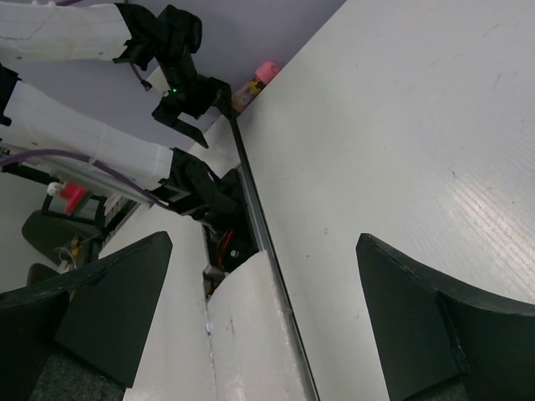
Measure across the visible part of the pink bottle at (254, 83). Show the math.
Real size ≈ 12.5 cm
Opposite edges: (233, 107), (274, 64)
Apparent size = √((274 - 233)² + (107 - 64)²) = 59 px
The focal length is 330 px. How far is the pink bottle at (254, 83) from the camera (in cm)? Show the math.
Depth = focal length × real size / apparent size = 330 × 12.5 / 59 = 69.9 cm
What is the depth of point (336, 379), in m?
0.332
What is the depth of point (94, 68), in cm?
62.0
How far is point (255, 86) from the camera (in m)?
0.686
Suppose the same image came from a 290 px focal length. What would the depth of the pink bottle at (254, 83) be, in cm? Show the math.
Depth = focal length × real size / apparent size = 290 × 12.5 / 59 = 61.4 cm
